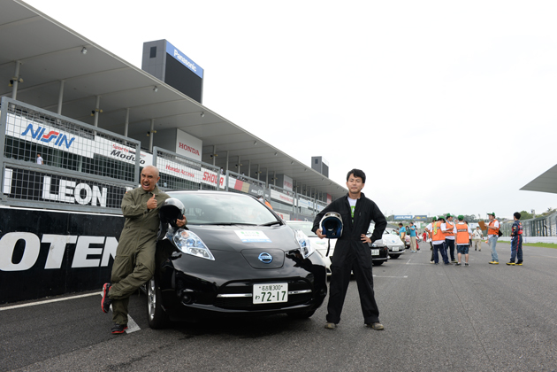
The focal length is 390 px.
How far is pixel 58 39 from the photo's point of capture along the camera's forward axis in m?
12.5

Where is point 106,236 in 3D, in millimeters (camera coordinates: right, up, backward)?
(-2690, -795, -6145)

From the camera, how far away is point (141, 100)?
1812cm

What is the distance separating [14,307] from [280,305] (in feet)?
10.8

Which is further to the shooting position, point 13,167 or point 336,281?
point 13,167

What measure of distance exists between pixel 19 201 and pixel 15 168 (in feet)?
1.46

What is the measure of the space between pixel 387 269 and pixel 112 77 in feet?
41.0

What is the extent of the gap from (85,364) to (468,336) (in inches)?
129

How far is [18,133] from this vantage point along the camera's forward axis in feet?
17.5

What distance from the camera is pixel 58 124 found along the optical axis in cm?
598

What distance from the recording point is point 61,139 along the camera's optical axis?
238 inches

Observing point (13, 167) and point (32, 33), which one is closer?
point (13, 167)

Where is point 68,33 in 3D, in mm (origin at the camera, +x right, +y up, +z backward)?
(-6424, 4666, -12016)

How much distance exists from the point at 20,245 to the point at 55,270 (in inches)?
24.0

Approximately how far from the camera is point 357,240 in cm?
405

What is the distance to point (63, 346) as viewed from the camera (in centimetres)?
318

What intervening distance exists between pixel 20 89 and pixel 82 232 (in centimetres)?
1464

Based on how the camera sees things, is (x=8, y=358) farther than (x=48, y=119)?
No

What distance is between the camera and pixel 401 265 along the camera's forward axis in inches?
505

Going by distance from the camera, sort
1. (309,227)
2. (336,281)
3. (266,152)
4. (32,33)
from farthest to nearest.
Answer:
(266,152) > (32,33) > (309,227) > (336,281)

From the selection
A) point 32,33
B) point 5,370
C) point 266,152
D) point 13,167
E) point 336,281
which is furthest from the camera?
point 266,152

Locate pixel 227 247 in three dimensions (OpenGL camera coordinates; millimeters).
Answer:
(-468, -565, -3613)

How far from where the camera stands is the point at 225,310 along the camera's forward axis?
3311 mm
